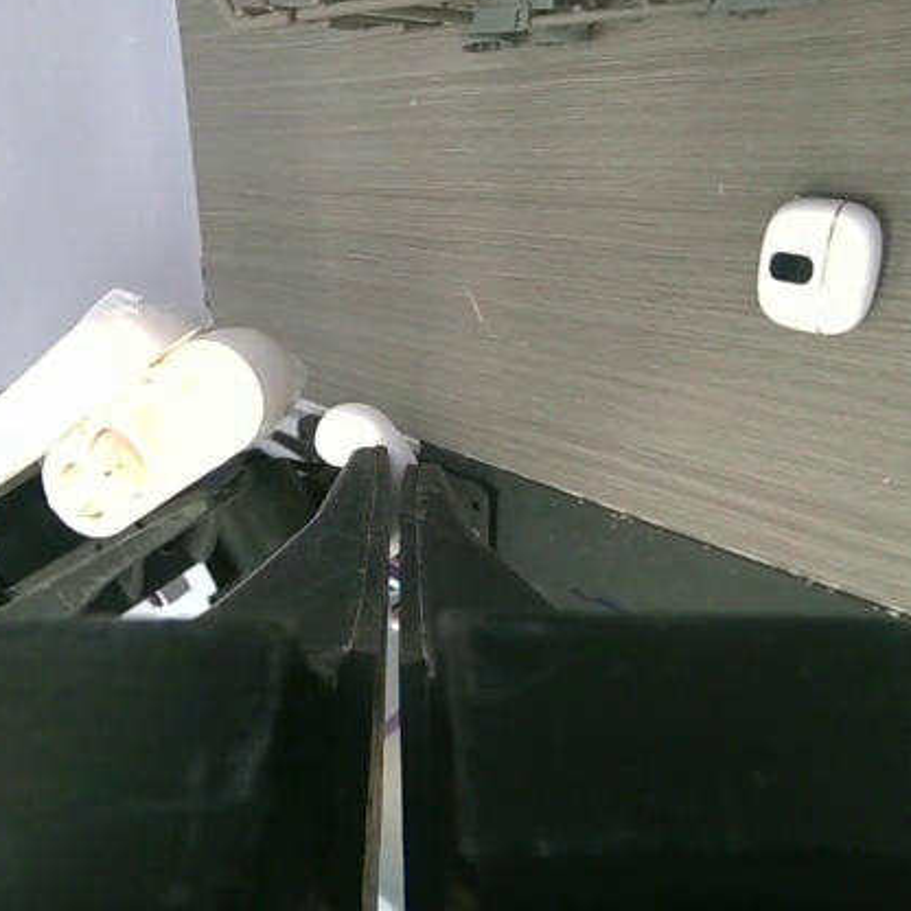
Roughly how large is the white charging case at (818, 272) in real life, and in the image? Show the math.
Real size ≈ 5.2 cm
Edges: (809, 332), (831, 200)
Apparent size = √((831 - 809)² + (332 - 200)²) = 134 px
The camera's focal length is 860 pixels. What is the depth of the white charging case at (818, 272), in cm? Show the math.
Distance = focal length × real size / apparent size = 860 × 5.2 / 134 = 33.4 cm
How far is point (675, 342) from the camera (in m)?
0.415
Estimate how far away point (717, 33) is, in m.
0.365
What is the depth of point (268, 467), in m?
0.525
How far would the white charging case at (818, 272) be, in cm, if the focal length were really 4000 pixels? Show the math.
Distance = focal length × real size / apparent size = 4000 × 5.2 / 134 = 155.2 cm
